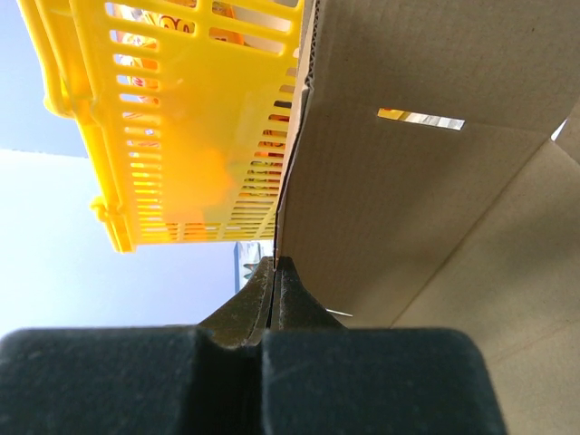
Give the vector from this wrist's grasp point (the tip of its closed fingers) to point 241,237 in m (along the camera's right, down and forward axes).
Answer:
(-0.063, 0.005, 0.335)

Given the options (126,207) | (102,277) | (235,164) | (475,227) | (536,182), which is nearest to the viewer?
(536,182)

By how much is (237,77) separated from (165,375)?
8.53 inches

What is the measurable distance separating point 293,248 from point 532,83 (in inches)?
4.66

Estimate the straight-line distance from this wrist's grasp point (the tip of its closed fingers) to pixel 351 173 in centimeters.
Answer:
4.9

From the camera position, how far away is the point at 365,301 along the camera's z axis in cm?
22.9

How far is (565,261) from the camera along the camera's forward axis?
0.151 metres

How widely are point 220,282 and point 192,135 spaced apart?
62.9 cm

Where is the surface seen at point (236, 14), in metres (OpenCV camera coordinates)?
(-0.030, -0.109, 0.189)

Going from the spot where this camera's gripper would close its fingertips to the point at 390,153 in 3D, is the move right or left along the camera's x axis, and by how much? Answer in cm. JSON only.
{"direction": "right", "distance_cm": 4.6}

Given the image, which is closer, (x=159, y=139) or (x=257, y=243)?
(x=159, y=139)

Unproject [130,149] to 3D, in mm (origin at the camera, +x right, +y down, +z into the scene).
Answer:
(-122, -53, 267)

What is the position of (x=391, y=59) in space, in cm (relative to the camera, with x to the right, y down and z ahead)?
(3.3, -5.2, 11.6)

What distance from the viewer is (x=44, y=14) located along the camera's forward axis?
0.522ft

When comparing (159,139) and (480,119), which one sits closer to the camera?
(480,119)

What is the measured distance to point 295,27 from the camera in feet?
0.635

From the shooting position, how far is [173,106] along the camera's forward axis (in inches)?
9.29

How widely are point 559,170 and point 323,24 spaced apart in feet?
0.375

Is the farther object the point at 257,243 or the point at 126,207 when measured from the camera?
the point at 257,243

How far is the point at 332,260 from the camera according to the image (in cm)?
19.2

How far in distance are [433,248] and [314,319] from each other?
132 millimetres

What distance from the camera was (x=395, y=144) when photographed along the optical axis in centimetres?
14.1

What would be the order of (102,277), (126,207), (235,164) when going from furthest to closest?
(102,277) → (126,207) → (235,164)

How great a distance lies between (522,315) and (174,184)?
283 millimetres

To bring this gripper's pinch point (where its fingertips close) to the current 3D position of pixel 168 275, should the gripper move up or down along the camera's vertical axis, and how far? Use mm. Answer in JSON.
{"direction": "down", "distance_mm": 109}

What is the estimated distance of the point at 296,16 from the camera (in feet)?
0.615

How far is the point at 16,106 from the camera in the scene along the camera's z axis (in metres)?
0.743
